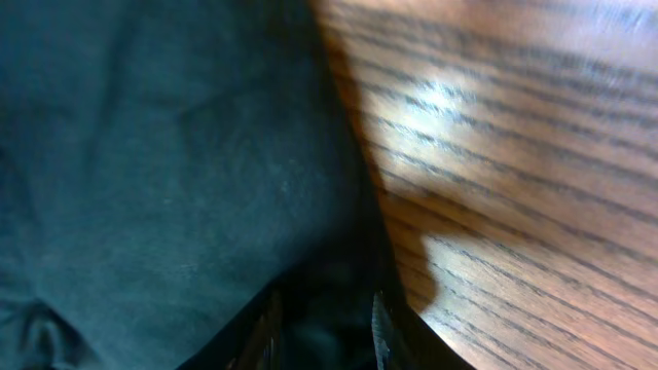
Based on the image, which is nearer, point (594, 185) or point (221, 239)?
point (594, 185)

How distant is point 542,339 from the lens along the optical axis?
0.106 m

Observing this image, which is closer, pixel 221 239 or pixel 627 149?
pixel 627 149

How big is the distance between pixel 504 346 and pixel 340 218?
71 mm

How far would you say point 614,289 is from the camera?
0.094 meters

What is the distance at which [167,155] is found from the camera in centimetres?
13.4

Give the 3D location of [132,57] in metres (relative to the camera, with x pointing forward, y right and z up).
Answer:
(0.128, -0.075, 0.049)

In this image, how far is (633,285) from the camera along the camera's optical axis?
0.092m

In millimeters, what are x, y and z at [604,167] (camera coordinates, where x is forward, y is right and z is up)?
(88, 74, 4)

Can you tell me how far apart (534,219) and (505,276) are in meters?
0.021

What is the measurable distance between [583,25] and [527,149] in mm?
33

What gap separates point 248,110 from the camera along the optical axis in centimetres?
11.6

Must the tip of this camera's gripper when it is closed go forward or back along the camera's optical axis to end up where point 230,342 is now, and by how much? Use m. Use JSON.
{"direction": "back", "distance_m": 0.033}

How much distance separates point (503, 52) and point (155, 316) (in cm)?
17.8

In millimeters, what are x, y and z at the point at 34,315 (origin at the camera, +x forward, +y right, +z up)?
(200, -176, -80)

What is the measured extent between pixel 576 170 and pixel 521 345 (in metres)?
0.061

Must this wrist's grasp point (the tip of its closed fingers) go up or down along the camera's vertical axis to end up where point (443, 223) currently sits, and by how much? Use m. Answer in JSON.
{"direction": "up", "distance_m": 0.022}

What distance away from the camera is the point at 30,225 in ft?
0.593

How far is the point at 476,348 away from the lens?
4.59 inches

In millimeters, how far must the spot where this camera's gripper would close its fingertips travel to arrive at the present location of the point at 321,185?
39

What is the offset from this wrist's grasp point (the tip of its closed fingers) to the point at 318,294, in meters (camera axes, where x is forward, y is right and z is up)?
(0.025, -0.003, -0.005)

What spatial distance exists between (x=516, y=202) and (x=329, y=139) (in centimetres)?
6.0

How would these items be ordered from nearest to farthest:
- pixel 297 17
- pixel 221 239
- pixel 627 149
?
1. pixel 627 149
2. pixel 297 17
3. pixel 221 239

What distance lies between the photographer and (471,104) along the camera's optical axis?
0.317ft

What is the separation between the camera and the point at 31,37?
0.147 m

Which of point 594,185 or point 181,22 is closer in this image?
point 594,185

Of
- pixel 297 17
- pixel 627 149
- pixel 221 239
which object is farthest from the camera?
pixel 221 239
